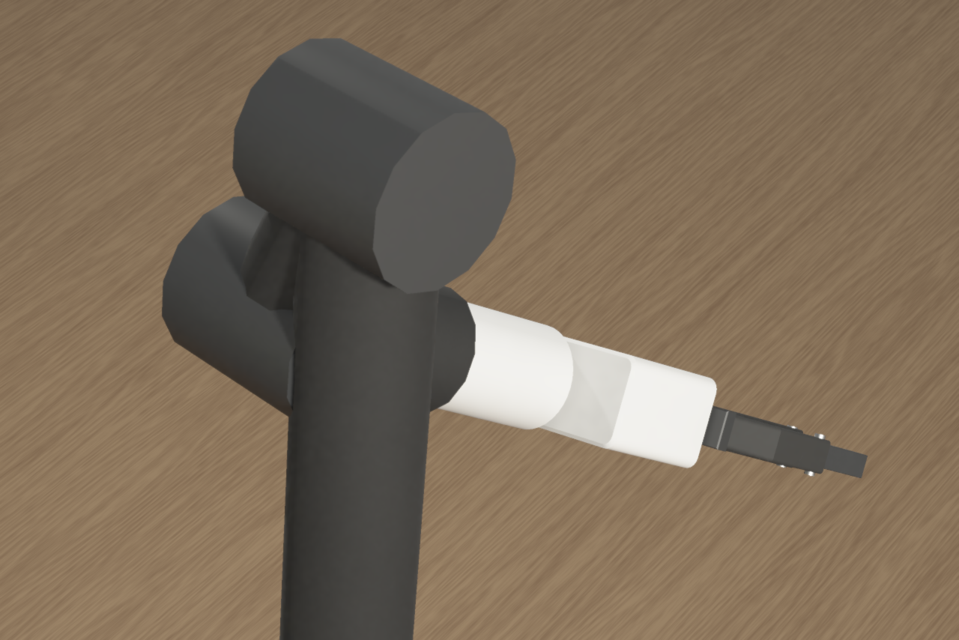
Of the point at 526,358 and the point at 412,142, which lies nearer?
the point at 412,142

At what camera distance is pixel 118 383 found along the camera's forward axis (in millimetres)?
2748

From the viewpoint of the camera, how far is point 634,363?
3.103ft

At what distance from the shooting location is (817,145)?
9.940 ft

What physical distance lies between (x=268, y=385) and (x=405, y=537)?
74 mm

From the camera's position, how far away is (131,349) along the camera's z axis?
279.4cm

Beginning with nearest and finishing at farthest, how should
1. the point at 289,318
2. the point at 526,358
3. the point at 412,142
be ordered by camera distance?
the point at 412,142
the point at 289,318
the point at 526,358

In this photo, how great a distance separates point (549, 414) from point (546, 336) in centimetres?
3.0

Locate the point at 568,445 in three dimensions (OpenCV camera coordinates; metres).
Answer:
(0.093, 0.132, 2.621)

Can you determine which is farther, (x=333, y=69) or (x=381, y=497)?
(x=381, y=497)

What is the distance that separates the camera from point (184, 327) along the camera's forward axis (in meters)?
0.883

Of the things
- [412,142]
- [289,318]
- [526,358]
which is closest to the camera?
[412,142]

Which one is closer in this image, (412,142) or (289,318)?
(412,142)

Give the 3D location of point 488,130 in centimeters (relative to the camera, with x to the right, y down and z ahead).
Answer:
(0.3, -6.1, 79.5)

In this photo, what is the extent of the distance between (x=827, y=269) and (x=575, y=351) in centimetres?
190.2

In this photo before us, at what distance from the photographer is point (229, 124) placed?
3144 mm

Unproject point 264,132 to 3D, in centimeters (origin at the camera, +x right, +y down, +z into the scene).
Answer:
(-6.9, -6.1, 80.4)

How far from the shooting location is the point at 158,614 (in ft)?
8.070

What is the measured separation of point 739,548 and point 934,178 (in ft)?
2.229

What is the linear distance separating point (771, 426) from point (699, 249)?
190.5 centimetres

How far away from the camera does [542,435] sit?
2.637m

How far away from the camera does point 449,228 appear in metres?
0.802

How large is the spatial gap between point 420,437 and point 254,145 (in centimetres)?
12.1
